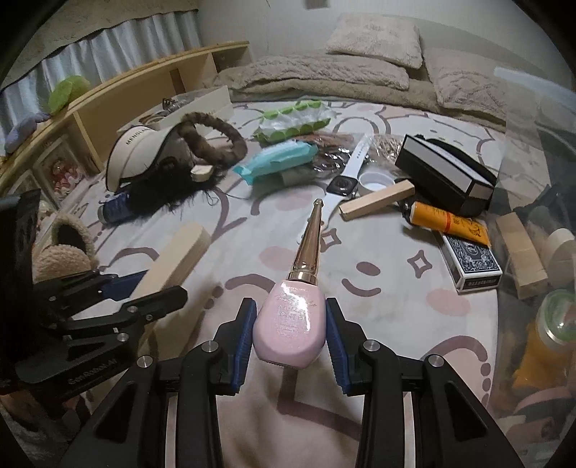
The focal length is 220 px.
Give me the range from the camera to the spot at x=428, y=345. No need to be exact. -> 14 cm
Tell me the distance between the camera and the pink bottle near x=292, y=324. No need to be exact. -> 9 cm
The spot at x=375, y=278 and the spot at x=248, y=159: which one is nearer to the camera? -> The spot at x=375, y=278
